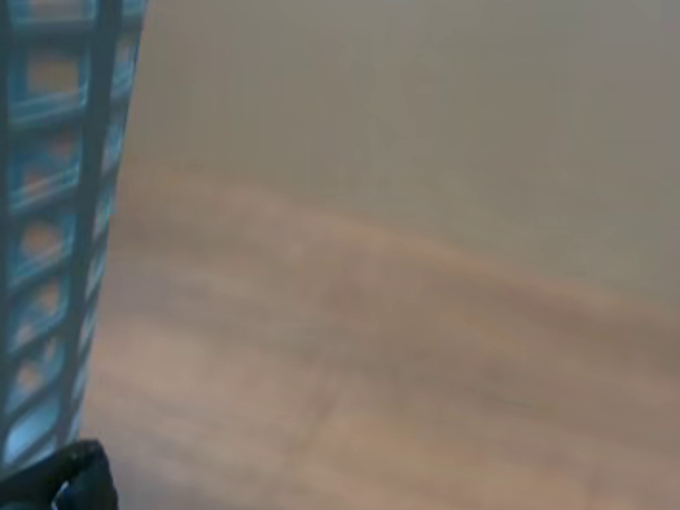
Let me know the depth of the surface at 535,20. I need it in mm.
Answer: 528 mm
does the surface at 533,163 sit closer to the lens than the surface at 261,315 does
Answer: No
From this vantage point, how far off is the surface at 376,181, in mm?
Answer: 636 mm
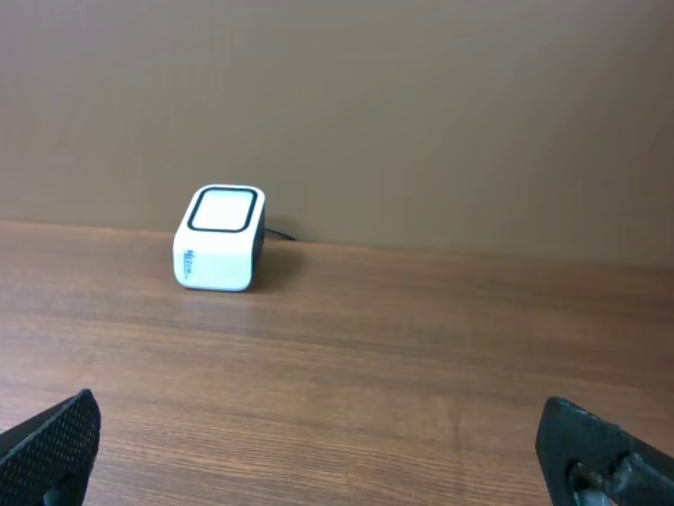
Let me know the depth of the surface at 438,130. I need it in mm.
Answer: 566 mm
does the surface at 667,287 sit closer to the lens than the surface at 632,368 does
Answer: No
From this vantage point, how far off is the surface at 125,406, in mm?
Answer: 349 mm
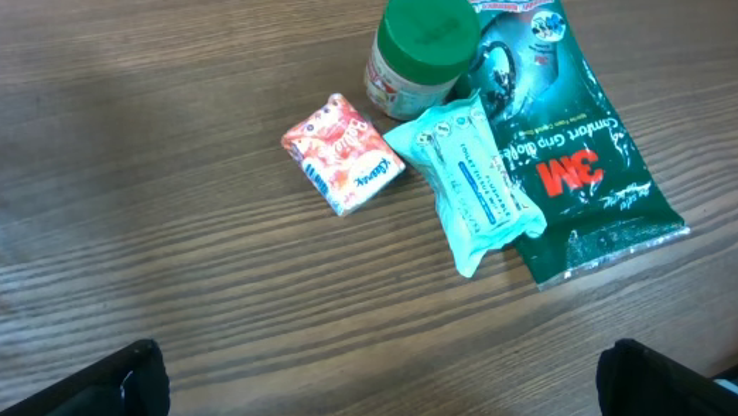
Let me know the depth of the surface at 153,302. I need it in mm.
Answer: 304 mm
From this vantage point, how far off is the surface at 30,187, in mm?
Answer: 312 mm
